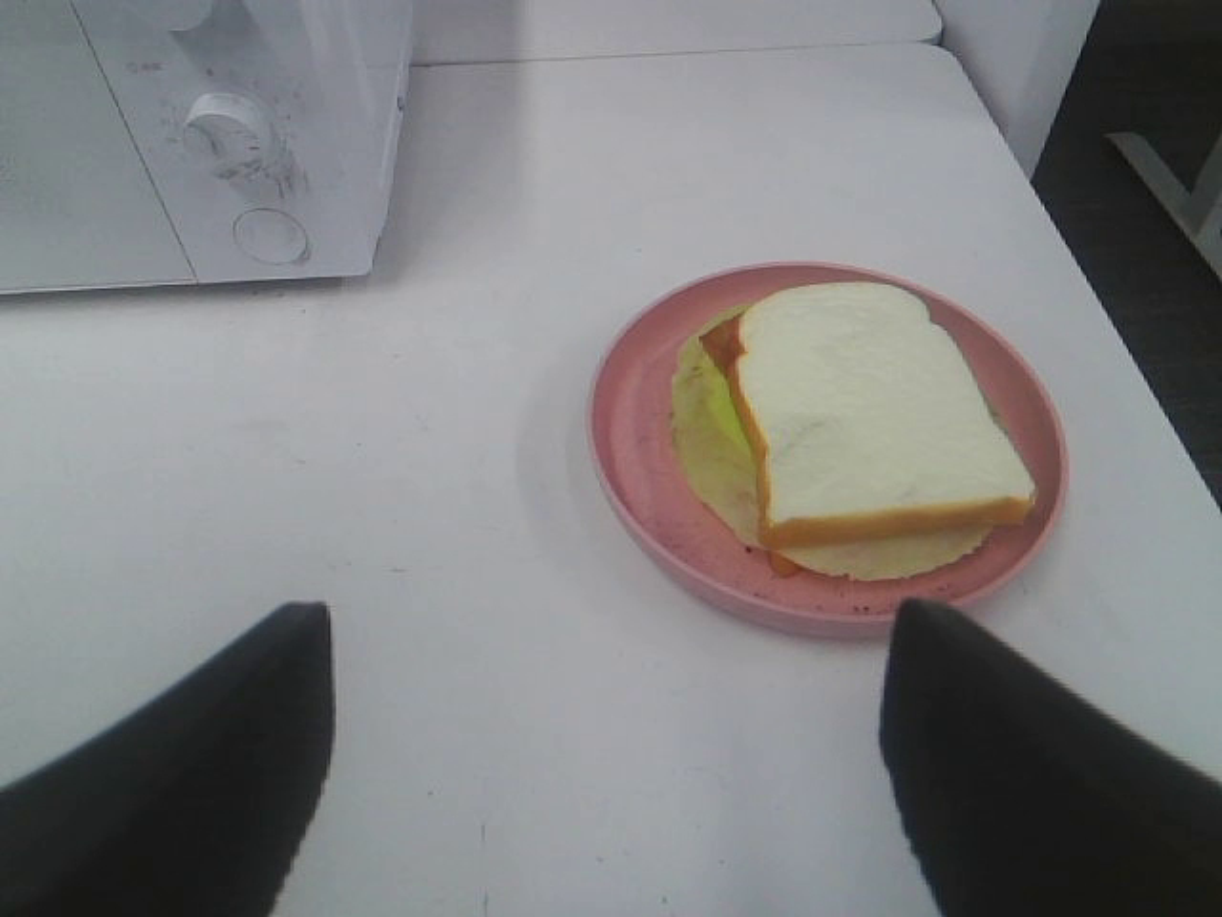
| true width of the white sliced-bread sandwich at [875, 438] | 104 mm |
